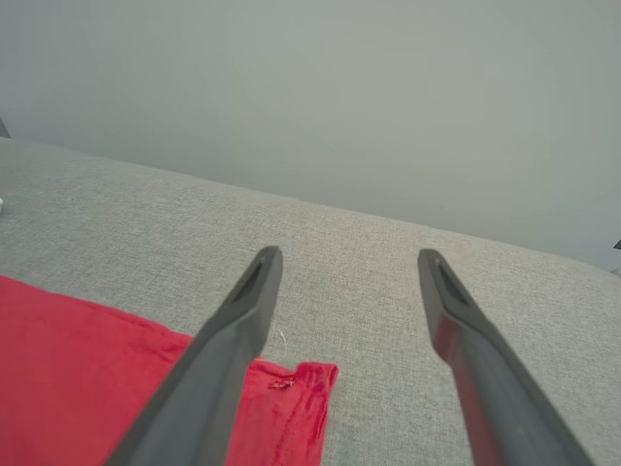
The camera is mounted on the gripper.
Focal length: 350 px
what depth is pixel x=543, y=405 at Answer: Maybe 6 cm.
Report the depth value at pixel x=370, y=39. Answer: About 39 cm from the camera.
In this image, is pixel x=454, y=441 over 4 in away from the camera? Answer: yes
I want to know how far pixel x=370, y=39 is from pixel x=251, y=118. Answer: I'd say 21 cm.
